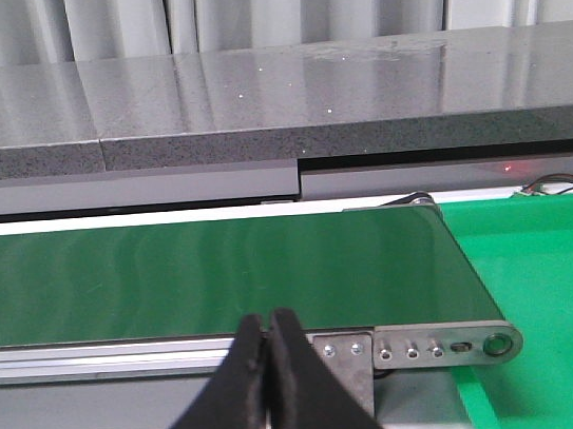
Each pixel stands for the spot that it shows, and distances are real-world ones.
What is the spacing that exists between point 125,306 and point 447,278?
0.207 meters

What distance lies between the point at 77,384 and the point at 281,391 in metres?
0.298

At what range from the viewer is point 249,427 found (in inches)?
2.80

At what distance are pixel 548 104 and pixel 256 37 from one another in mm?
784

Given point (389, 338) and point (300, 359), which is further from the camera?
point (389, 338)

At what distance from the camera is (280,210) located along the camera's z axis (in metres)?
0.604

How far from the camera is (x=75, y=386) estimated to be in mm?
367

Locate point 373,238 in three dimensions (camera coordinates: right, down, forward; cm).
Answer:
(6.4, 1.8, 38.8)

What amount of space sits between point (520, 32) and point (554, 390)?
0.876m

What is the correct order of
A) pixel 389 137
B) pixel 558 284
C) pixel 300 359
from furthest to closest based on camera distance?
1. pixel 389 137
2. pixel 558 284
3. pixel 300 359

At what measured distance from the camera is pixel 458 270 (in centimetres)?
34.4

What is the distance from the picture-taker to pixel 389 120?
0.571 meters

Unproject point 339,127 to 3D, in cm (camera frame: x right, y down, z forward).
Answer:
(5.8, -9.6, 57.3)

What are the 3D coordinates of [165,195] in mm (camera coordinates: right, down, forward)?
(-146, -23, 620)

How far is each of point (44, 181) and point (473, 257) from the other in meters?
0.479

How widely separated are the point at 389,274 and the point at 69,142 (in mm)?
406

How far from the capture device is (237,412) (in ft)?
0.246

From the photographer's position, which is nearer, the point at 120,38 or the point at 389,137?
the point at 389,137

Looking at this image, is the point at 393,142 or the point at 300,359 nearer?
the point at 300,359

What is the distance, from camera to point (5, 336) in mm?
310

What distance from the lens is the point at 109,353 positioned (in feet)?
0.989

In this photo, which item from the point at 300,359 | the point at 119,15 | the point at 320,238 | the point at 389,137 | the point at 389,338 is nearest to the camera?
the point at 300,359

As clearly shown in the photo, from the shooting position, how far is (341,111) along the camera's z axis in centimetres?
61.7
